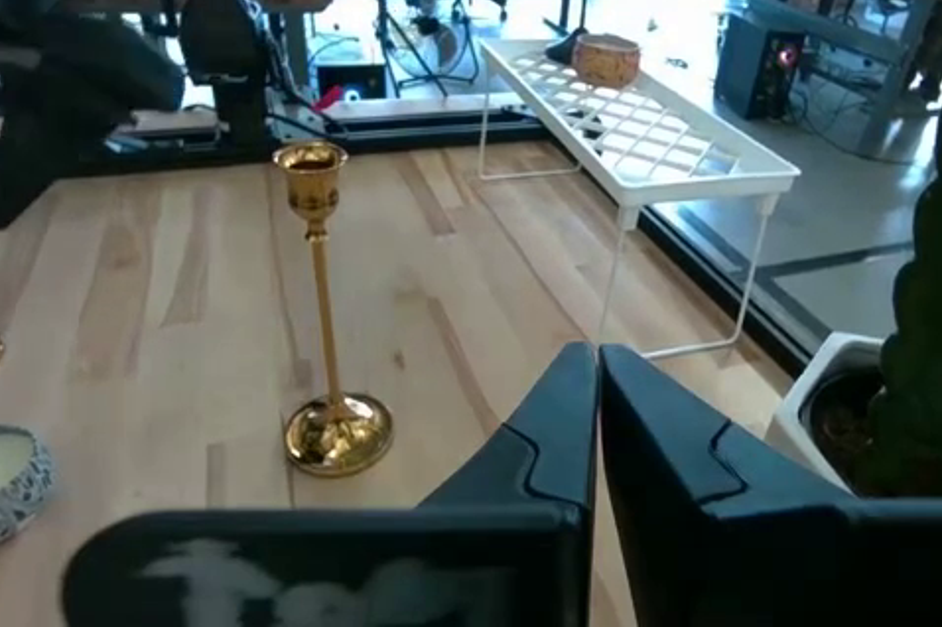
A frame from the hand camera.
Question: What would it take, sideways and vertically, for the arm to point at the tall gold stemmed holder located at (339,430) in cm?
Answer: Shift 13.8 centimetres to the left and 17.4 centimetres down.

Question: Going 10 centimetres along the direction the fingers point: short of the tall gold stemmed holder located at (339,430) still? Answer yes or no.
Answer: yes

